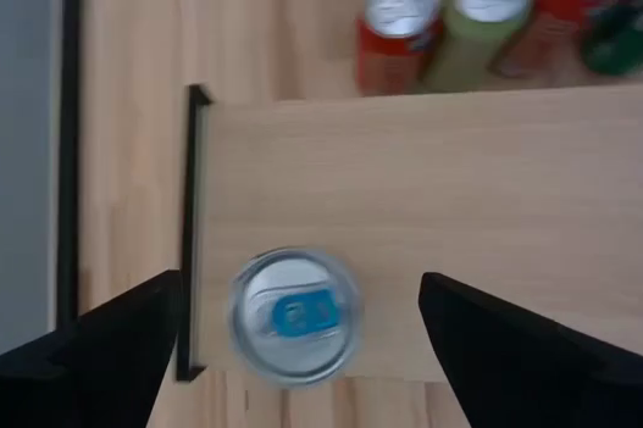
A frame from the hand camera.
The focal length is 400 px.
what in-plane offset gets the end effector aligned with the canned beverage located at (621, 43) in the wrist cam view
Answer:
Jog 29.8 cm right and 8.6 cm up.
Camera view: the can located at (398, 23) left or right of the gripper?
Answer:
Pretty sure it's right.
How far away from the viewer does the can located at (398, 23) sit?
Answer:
Roughly 30.0 cm from the viewpoint.
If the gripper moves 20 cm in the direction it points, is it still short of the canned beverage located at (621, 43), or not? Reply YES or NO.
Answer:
YES
